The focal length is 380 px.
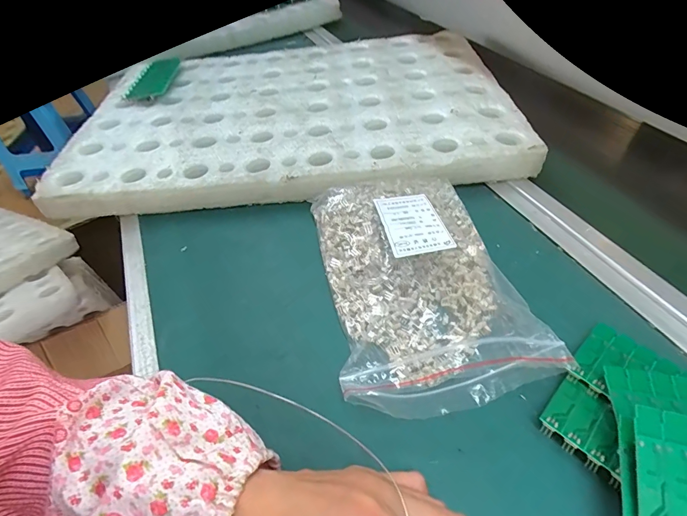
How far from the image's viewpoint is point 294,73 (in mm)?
601

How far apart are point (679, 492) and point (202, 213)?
444 millimetres

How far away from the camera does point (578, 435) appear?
0.784 ft

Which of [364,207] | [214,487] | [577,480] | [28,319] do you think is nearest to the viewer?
[214,487]

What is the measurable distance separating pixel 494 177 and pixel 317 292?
0.24 metres

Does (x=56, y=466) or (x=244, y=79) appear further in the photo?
(x=244, y=79)

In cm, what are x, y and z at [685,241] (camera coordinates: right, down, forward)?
(34.5, -1.6, 38.5)

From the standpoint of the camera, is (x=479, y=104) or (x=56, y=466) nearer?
(x=56, y=466)

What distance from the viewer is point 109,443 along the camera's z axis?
21.3cm

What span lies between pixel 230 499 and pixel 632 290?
1.129 feet

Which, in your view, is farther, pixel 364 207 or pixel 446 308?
pixel 364 207

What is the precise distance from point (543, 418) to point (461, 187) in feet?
0.84

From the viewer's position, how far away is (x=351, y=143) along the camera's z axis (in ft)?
1.45

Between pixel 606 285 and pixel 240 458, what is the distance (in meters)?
0.32

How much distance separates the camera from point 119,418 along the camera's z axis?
23.0cm

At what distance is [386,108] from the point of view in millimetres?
498

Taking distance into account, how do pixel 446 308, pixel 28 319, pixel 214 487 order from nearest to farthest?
pixel 214 487 → pixel 446 308 → pixel 28 319

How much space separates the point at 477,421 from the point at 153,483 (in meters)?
0.20

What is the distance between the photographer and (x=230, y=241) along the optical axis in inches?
15.24

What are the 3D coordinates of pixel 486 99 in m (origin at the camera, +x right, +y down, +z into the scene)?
(0.184, -0.203, 0.490)

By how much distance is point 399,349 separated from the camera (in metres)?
0.30

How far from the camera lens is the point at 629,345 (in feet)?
0.94

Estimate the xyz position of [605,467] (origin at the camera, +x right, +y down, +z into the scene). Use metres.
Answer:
(0.156, 0.125, 0.227)
